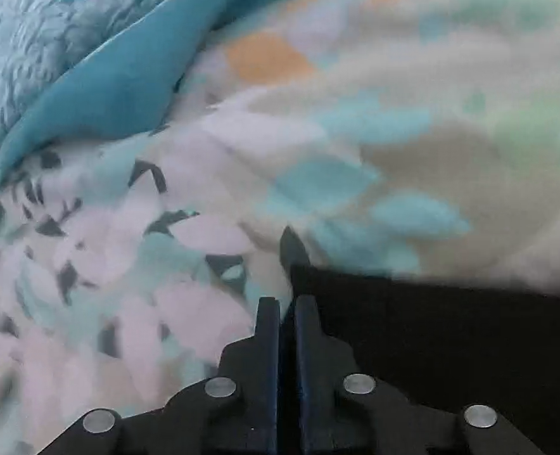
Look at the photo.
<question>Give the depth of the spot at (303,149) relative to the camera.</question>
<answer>15 cm</answer>
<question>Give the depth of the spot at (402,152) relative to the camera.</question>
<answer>13 cm</answer>
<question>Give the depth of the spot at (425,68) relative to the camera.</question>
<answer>14 cm</answer>
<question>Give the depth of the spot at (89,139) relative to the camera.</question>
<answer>20 cm</answer>
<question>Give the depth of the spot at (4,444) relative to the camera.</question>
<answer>14 cm</answer>
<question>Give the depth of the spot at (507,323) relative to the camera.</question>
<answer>10 cm</answer>
